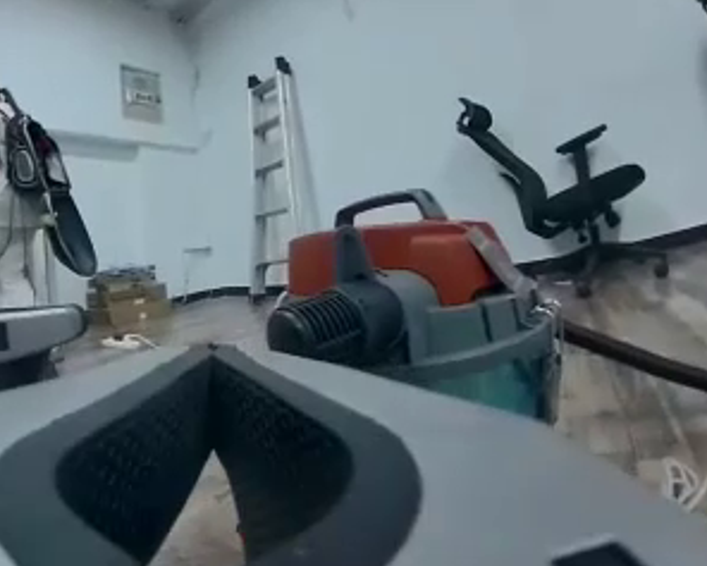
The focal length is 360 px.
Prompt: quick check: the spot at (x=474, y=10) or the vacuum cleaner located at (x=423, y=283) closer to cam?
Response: vacuum cleaner located at (x=423, y=283)

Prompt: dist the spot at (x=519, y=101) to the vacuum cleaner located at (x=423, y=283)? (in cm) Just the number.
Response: 236.2

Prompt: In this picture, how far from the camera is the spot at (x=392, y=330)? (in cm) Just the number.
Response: 32.3

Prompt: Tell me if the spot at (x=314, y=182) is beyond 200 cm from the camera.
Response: yes

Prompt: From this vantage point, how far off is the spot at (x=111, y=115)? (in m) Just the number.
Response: 2.361

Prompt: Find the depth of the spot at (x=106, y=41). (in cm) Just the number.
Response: 221.5

